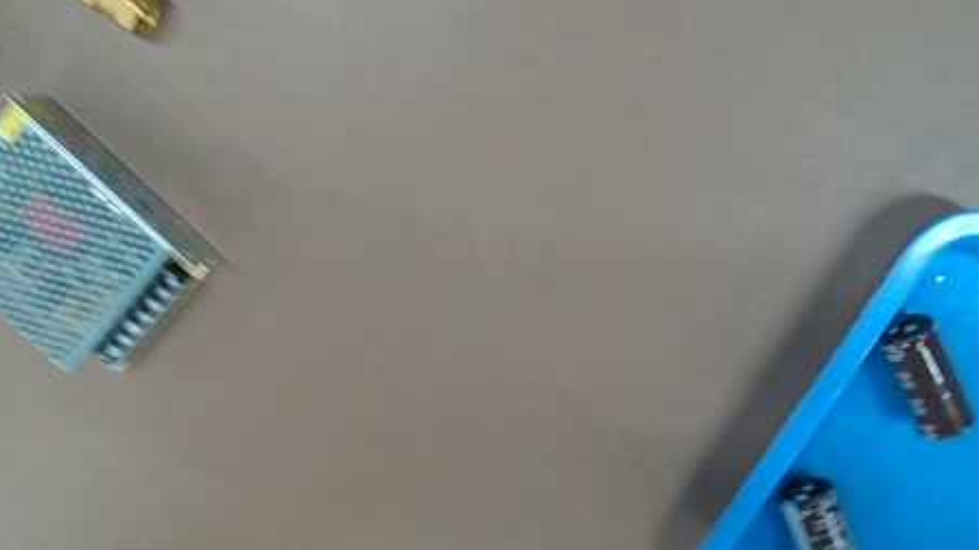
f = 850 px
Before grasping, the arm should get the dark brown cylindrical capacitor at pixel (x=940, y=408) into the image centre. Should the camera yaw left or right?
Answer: Right.
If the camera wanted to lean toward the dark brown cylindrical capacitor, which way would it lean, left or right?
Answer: Right.
